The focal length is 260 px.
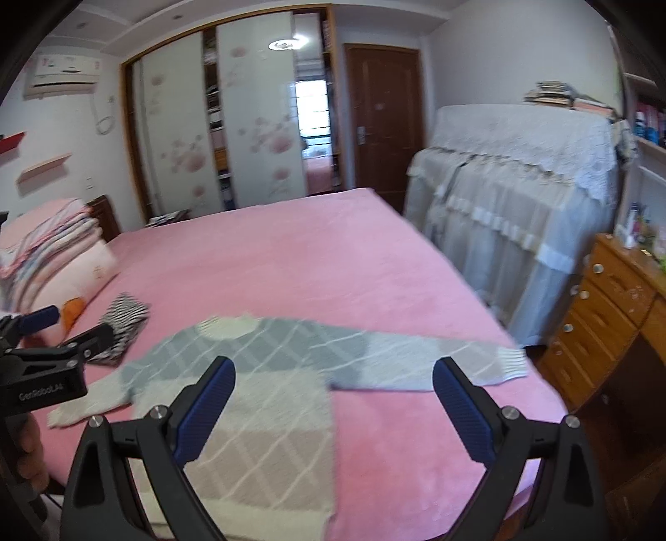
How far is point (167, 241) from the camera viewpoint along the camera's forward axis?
4.160 ft

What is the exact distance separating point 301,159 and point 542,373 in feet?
7.60

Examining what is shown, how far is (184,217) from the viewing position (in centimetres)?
196.5

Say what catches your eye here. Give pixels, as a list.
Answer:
- wooden dresser (608, 329)
- lace cover (512, 182)

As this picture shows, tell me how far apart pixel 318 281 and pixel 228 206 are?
1926 millimetres

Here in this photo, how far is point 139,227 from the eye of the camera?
1949 mm

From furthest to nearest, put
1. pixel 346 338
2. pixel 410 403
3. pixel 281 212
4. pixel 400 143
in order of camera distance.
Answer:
1. pixel 400 143
2. pixel 281 212
3. pixel 346 338
4. pixel 410 403

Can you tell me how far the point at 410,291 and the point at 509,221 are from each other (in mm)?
716

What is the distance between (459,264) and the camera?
134.8 cm

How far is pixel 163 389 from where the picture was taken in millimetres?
425

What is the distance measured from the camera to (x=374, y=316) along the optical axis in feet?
1.93

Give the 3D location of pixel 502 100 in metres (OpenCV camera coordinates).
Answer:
(1.267, -1.402, 1.203)

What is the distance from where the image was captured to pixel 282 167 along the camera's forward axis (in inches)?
80.77

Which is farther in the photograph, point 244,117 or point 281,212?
point 244,117

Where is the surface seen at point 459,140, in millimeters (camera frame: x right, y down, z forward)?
(820, -955, 1316)

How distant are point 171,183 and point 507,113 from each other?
2.73m

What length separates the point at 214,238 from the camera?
3.833ft
